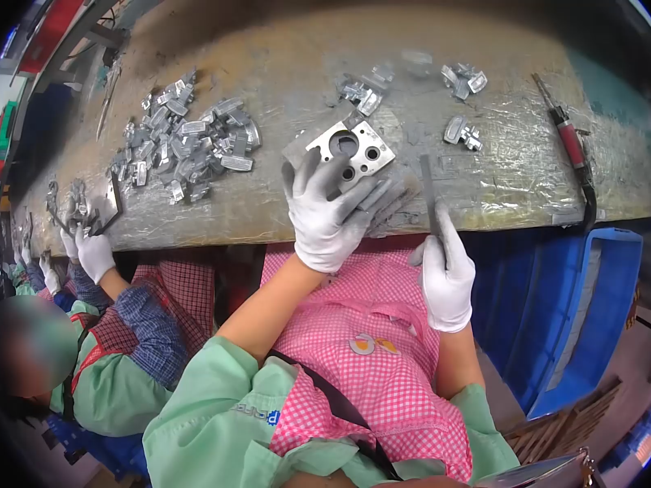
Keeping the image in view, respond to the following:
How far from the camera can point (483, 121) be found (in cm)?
29.3

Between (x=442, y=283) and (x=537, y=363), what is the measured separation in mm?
522

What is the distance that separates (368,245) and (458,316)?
366mm

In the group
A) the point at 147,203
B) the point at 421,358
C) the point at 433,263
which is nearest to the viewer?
the point at 433,263

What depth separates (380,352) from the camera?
0.27 metres

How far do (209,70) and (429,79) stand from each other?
391mm

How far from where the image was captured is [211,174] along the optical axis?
0.37 m

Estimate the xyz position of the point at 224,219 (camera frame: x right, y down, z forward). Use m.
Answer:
(-0.163, -0.039, 0.381)

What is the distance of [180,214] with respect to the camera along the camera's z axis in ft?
1.31

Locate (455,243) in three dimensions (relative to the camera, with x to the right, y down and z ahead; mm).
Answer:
(138, 0, 242)

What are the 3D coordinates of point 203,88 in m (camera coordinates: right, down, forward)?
(-0.230, -0.285, 0.356)

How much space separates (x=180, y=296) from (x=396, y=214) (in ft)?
1.92

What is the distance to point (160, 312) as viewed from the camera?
17.49 inches

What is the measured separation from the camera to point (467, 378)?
28.2cm

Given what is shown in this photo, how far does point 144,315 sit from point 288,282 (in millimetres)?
365

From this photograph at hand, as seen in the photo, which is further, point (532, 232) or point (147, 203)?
point (532, 232)

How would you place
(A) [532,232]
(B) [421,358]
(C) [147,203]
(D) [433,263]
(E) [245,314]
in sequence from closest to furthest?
1. (D) [433,263]
2. (E) [245,314]
3. (B) [421,358]
4. (C) [147,203]
5. (A) [532,232]

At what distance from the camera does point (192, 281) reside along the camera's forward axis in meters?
0.60

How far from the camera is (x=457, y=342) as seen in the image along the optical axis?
273 millimetres

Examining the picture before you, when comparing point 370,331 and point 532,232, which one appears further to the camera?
point 532,232

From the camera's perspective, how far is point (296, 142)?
0.33 m

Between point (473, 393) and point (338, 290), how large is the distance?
0.27 metres
